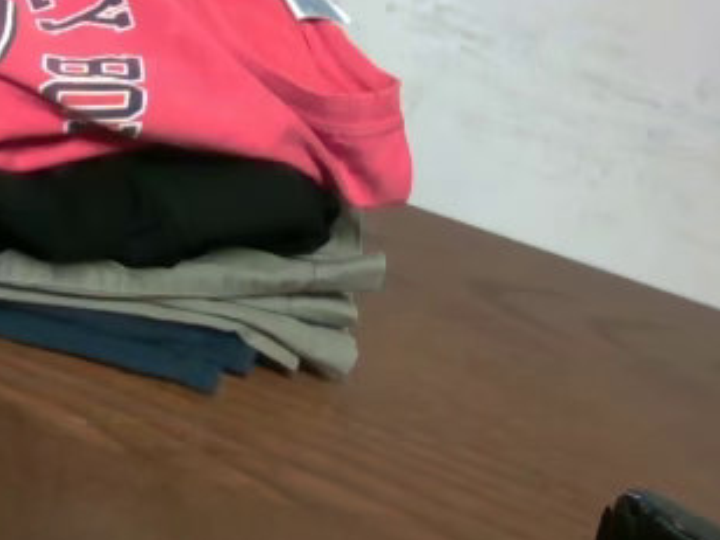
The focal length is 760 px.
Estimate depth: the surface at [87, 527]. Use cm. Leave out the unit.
27.0
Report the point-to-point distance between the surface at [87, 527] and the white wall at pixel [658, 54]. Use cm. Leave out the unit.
49.7
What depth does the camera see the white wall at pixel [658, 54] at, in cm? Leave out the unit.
57.1
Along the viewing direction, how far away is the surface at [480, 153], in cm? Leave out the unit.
60.4
